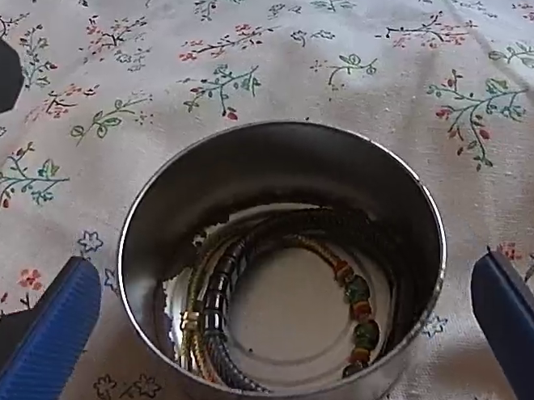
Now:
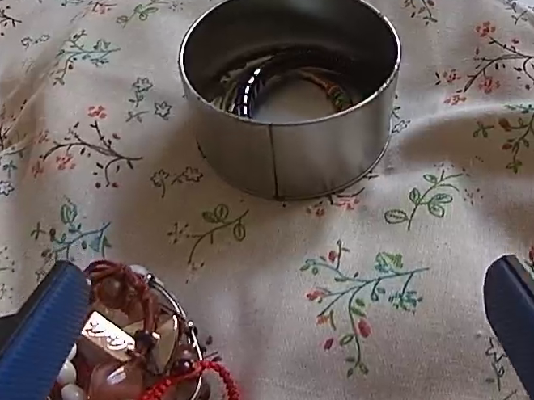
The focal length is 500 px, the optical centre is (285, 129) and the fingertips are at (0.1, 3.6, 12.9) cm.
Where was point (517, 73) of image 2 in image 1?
out of view
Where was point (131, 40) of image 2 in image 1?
[83, 168]
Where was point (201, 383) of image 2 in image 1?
out of view
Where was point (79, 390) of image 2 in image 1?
out of view
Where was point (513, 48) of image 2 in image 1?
out of view
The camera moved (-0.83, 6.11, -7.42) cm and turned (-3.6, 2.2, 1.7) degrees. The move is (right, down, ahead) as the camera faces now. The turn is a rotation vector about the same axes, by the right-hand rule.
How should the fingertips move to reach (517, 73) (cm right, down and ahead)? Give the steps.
Match in image 1: out of view, so can't triangulate
Estimated depth ≈ 22.2 cm
Right of the camera ≈ 11.2 cm
Down from the camera ≈ -2.7 cm
From the fingertips = (right, down, depth) - fingertips = (11.2, -2.7, 22.2) - (0.1, 3.6, 12.9) = (11.1, -6.3, 9.3) cm
Between the fingers? no
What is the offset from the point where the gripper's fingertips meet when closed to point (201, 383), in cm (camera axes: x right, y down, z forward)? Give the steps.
Match in image 1: out of view, so can't triangulate
Estimated depth ≈ 14.5 cm
Right of the camera ≈ -2.7 cm
Down from the camera ≈ 8.2 cm
From the fingertips = (right, down, depth) - fingertips = (-2.7, 8.2, 14.5) - (0.1, 3.6, 12.9) = (-2.8, 4.6, 1.6) cm
Between the fingers? no
